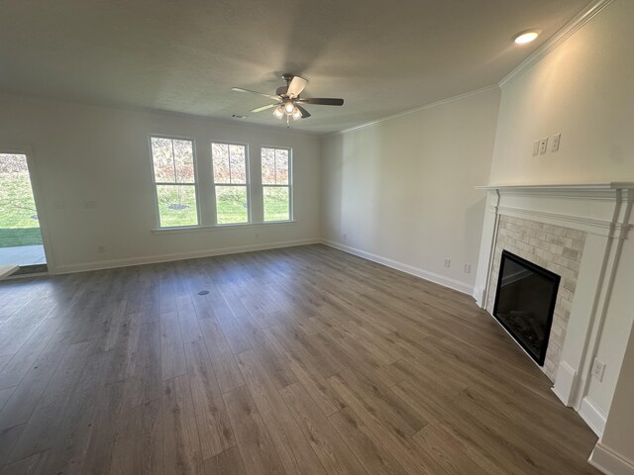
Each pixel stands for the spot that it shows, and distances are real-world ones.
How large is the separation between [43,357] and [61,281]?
2331mm

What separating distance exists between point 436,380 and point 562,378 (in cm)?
83

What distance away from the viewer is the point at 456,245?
3.59 metres

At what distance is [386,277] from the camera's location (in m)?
4.11

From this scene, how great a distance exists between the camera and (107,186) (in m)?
4.26

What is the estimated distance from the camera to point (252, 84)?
307cm

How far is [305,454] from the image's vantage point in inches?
53.4

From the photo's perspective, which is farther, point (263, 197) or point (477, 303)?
point (263, 197)

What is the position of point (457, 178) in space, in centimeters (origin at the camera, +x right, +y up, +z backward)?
(197, 83, -351)

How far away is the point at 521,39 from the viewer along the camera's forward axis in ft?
6.78

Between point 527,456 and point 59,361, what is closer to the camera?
point 527,456

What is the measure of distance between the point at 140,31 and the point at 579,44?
3.41 meters

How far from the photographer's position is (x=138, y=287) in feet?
11.8

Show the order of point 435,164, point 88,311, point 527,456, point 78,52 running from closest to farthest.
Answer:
point 527,456 → point 78,52 → point 88,311 → point 435,164

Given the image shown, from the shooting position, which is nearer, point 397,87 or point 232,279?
point 397,87

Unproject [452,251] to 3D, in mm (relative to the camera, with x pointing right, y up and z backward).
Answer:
(1977, -210, -3650)

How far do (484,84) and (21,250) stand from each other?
27.1 ft

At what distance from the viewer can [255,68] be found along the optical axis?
2.65 meters

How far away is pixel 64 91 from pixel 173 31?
263 cm

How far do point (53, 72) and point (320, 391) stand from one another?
431 centimetres

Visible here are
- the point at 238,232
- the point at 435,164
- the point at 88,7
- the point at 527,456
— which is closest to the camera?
the point at 527,456

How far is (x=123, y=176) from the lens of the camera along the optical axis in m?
4.35

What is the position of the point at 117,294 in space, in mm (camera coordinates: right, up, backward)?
(-2680, -765, -3352)
